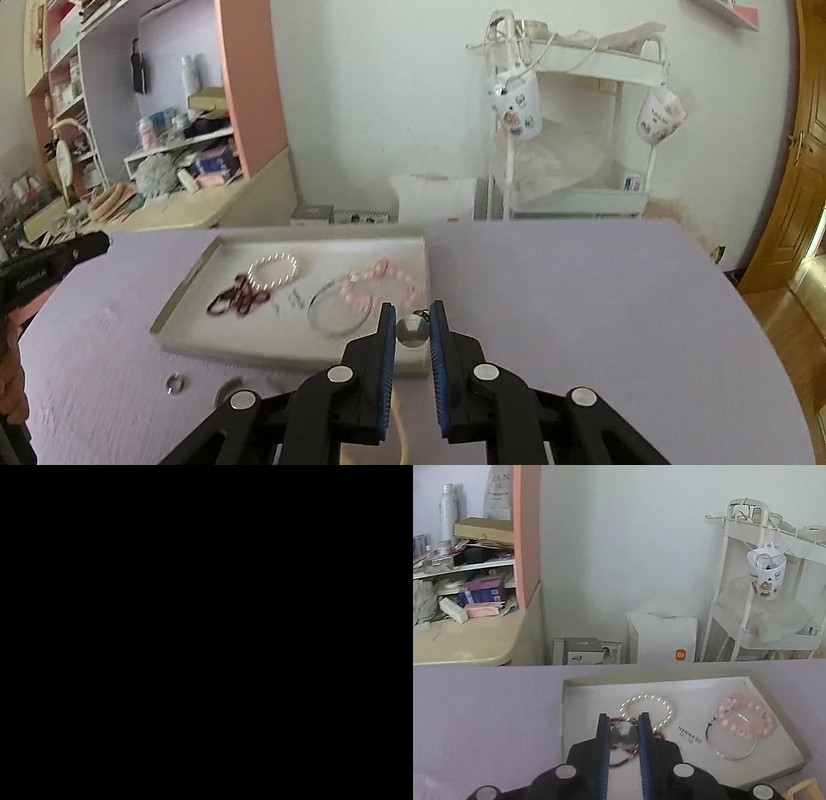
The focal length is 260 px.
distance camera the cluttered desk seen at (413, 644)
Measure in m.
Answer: 0.453
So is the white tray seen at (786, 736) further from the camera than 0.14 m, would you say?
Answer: Yes
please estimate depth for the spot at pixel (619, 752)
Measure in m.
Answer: 0.274
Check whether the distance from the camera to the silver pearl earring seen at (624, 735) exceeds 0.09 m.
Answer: Yes
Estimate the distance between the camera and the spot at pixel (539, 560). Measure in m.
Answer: 0.778
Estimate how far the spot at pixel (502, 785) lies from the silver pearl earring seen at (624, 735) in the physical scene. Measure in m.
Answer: 0.196
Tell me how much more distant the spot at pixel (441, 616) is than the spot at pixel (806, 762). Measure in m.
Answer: 0.322
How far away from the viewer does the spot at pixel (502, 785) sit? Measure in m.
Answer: 0.220
